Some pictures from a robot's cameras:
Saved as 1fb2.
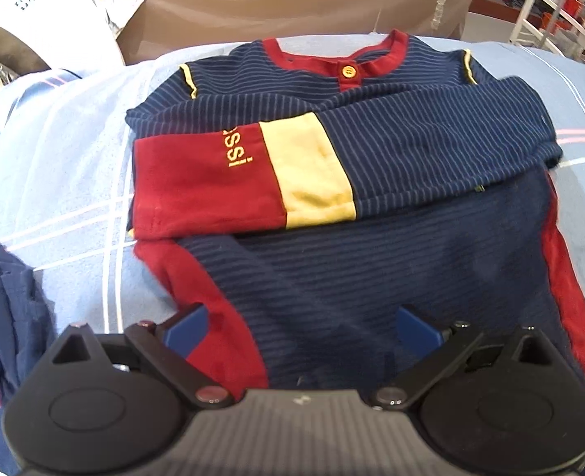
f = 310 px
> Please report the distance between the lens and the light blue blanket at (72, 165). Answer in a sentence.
Along the camera's viewing axis, the light blue blanket at (72, 165) is 20.9 cm out.
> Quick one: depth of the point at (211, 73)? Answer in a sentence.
The distance from the camera to the point at (211, 73) is 23.8 cm.
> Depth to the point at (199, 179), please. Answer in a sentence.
The distance from the camera to the point at (199, 179) is 19.7 cm.
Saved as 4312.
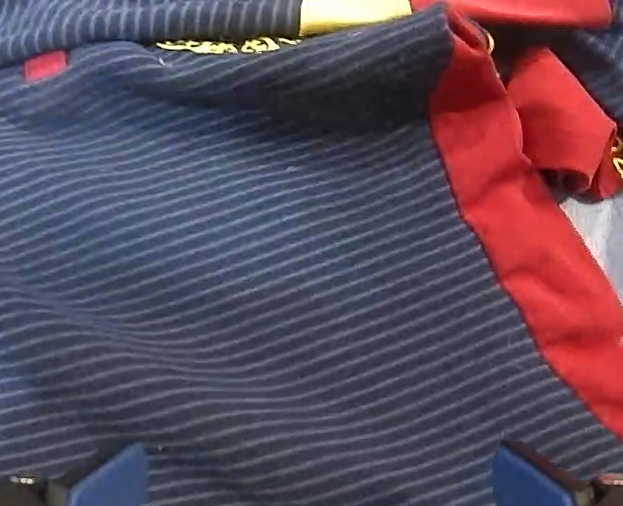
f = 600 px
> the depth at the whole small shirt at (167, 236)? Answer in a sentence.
The camera depth at the whole small shirt at (167, 236) is 19.5 cm.
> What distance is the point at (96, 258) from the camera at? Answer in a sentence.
The point at (96, 258) appears at a camera distance of 19.0 cm.
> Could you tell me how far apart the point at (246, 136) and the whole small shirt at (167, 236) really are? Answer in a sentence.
The estimated distance from the whole small shirt at (167, 236) to the point at (246, 136) is 4.8 cm.
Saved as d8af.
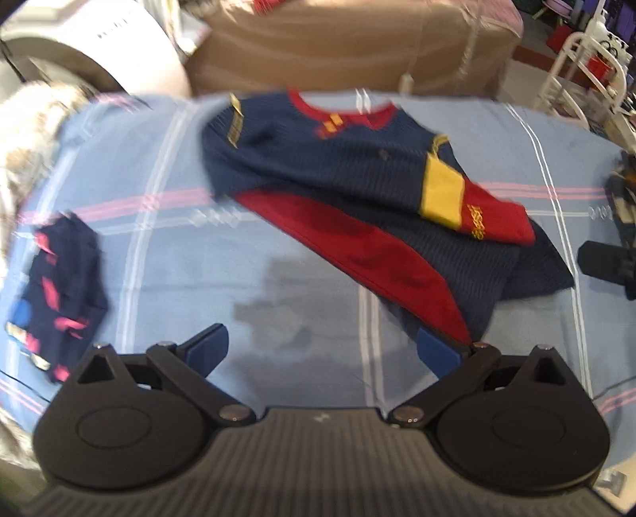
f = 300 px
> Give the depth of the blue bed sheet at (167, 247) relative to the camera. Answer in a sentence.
The camera sees the blue bed sheet at (167, 247) at a depth of 33.7 cm.
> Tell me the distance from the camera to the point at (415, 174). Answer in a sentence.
From where the picture was taken, the point at (415, 174) is about 29.2 cm away.
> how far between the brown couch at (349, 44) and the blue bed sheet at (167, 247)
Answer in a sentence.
distance from the brown couch at (349, 44) to the blue bed sheet at (167, 247) is roughly 86.3 cm
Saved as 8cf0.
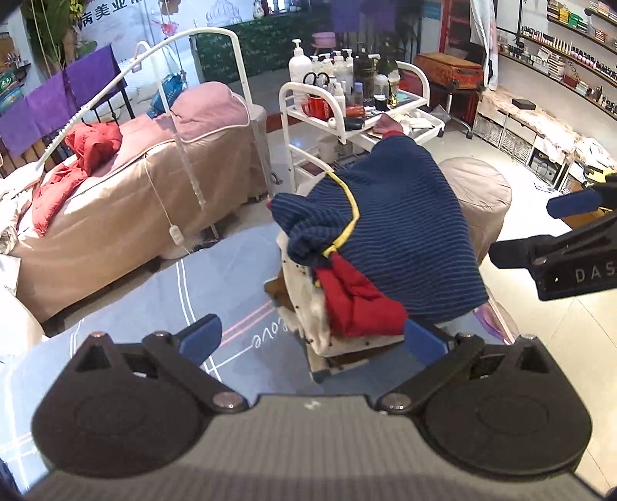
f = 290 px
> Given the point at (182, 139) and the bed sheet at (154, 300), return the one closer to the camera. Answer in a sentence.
Of the point at (182, 139) and the bed sheet at (154, 300), the camera is closer to the bed sheet at (154, 300).
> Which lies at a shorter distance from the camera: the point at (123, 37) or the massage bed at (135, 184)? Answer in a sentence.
Between the point at (123, 37) and the massage bed at (135, 184), the one that comes first in depth is the massage bed at (135, 184).
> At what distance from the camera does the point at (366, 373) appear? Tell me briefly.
The camera depth at the point at (366, 373) is 33.2 cm.
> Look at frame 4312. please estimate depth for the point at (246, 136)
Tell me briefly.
The depth of the point at (246, 136) is 21.3 cm.
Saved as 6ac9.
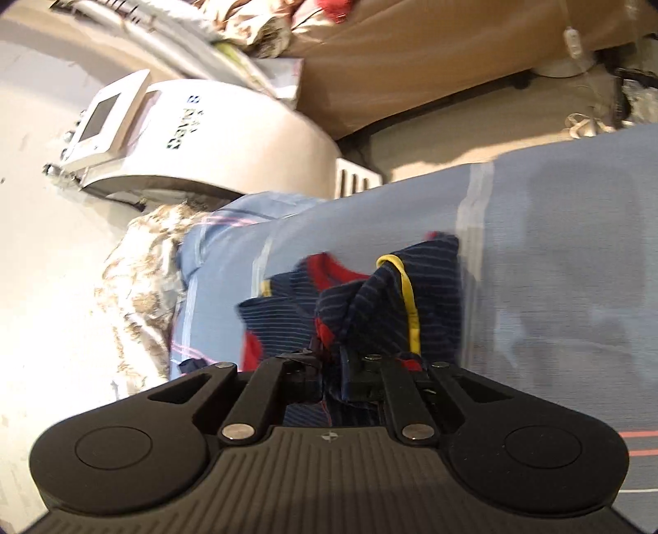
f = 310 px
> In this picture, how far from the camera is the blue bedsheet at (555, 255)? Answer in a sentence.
The blue bedsheet at (555, 255) lies at roughly 16.7 cm from the camera.
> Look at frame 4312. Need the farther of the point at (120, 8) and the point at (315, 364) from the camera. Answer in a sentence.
Given the point at (120, 8) and the point at (315, 364), the farther one from the lens is the point at (120, 8).
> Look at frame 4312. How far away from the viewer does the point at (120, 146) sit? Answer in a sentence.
The estimated depth of the point at (120, 146) from the camera is 21.0 cm.
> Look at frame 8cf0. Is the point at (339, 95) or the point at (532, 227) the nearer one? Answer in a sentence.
Of the point at (532, 227) and the point at (339, 95), the one nearer the lens is the point at (339, 95).
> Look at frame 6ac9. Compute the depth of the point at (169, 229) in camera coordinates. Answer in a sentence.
The point at (169, 229) has a depth from the camera of 62.4 cm.
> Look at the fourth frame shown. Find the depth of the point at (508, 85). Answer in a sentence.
The point at (508, 85) has a depth from the camera of 153.6 cm.
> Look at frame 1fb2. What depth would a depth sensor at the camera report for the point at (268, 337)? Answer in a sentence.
The point at (268, 337) lies at roughly 16.1 cm from the camera.
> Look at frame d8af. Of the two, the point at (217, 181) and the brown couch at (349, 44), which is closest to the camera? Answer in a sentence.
Between the brown couch at (349, 44) and the point at (217, 181), the nearer to the camera turns out to be the point at (217, 181).
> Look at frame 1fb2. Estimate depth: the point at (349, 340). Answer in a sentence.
From the lens, the point at (349, 340) is about 16.5 cm away.
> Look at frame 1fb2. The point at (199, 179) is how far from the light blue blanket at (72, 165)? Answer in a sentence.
The point at (199, 179) lies at a distance from the light blue blanket at (72, 165) of about 13.2 cm.
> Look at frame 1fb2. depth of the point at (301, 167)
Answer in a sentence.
Along the camera's viewing axis, the point at (301, 167) is 19.9 cm out.
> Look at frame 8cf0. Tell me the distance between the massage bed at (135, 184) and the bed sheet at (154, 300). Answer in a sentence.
The 3D distance between the massage bed at (135, 184) and the bed sheet at (154, 300) comes to 60.9 cm.
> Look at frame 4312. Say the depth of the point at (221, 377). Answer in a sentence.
The camera is separated from the point at (221, 377) by 17.5 cm.
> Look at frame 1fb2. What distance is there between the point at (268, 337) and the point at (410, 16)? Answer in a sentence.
The actual distance between the point at (268, 337) and the point at (410, 16) is close to 101.3 cm.
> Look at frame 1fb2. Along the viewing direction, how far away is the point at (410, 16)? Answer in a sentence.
Seen from the camera, the point at (410, 16) lies at a depth of 71.8 cm.
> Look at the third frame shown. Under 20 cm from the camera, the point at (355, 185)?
No
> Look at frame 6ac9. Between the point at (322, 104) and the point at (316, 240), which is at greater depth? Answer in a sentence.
Of the point at (322, 104) and the point at (316, 240), the one farther from the camera is the point at (322, 104).
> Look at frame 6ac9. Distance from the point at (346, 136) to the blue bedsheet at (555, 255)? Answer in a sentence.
Measured point to point, the blue bedsheet at (555, 255) and the point at (346, 136) are 110.6 cm apart.
